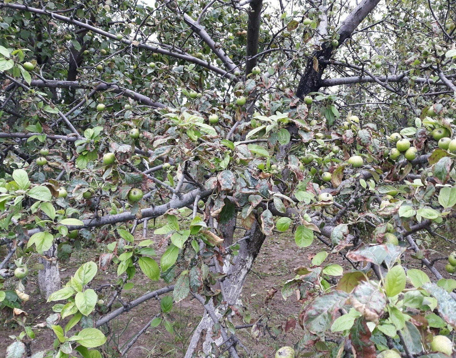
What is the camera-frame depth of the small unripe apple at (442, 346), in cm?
76.1
